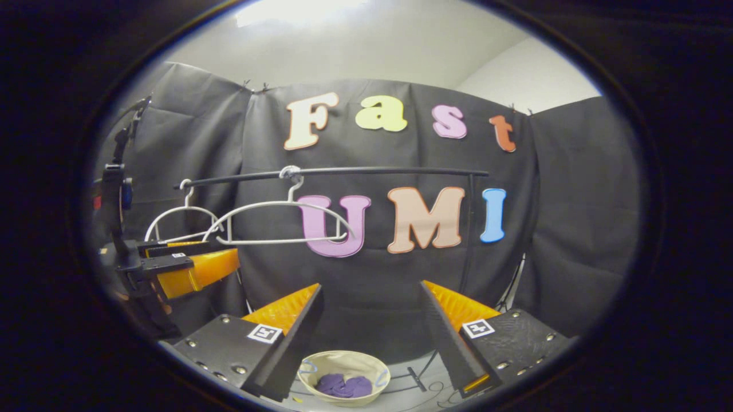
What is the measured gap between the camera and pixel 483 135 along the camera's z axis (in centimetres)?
80.1

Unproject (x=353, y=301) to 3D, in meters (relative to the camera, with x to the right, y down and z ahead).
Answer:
(-0.068, 0.480, 0.755)

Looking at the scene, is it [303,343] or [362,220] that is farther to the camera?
[362,220]

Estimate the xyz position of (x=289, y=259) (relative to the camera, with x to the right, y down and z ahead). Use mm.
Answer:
(-350, 250, 740)

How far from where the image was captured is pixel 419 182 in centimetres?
77.3

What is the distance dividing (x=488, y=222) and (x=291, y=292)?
103.0 centimetres

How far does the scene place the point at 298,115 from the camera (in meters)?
0.766

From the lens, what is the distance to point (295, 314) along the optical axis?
0.311 ft

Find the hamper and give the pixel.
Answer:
(343, 377)

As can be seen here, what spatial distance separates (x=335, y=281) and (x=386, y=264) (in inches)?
9.67

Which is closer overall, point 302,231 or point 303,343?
point 303,343

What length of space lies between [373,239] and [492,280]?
73.8cm

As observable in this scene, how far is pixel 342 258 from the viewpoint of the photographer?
75.7 centimetres

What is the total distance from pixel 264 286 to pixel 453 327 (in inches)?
36.31

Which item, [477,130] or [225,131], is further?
[477,130]

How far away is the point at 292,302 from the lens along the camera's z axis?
110mm

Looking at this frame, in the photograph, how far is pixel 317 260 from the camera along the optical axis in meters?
0.750

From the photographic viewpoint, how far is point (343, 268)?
75.6 centimetres
